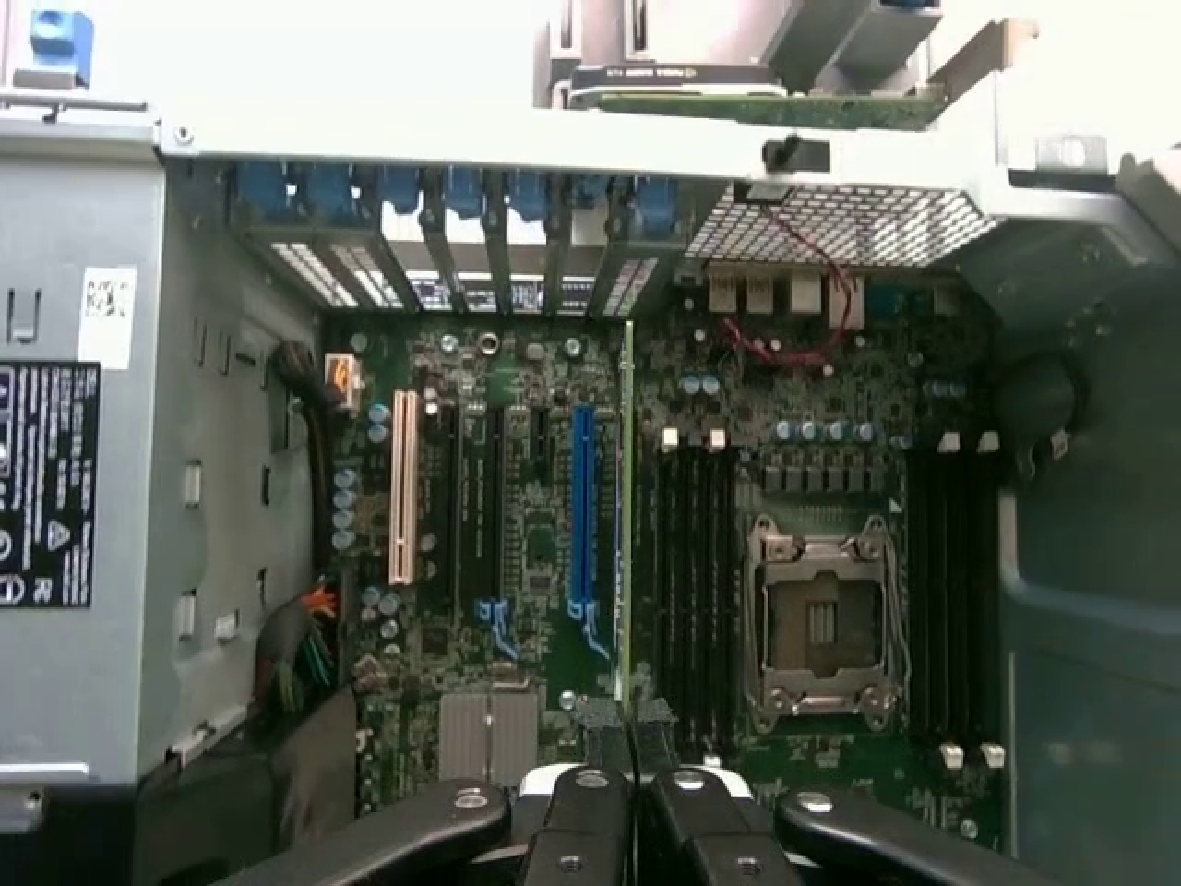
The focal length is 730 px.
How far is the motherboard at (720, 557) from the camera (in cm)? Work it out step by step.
Real span ≈ 31.5 cm
Edge pixels: (336, 565), (995, 553)
Span in pixels = sqrt((995 - 336)^2 + (565 - 553)^2) = 659 px
Distance = focal length * real span / span in pixels = 730 * 31.5 / 659 = 34.9 cm
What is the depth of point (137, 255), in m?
0.191
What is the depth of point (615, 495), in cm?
34.1
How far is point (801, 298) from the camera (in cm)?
32.8
